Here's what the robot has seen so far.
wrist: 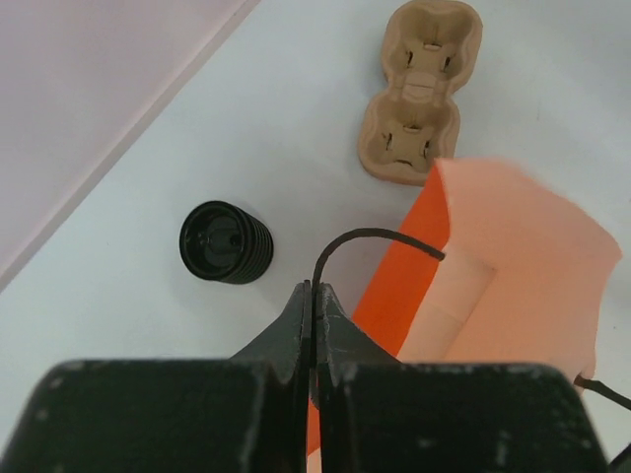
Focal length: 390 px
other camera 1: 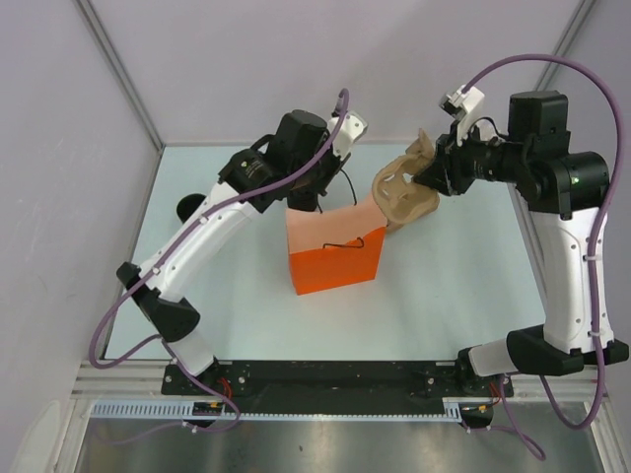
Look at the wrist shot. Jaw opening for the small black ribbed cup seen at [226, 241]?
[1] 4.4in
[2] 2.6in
1

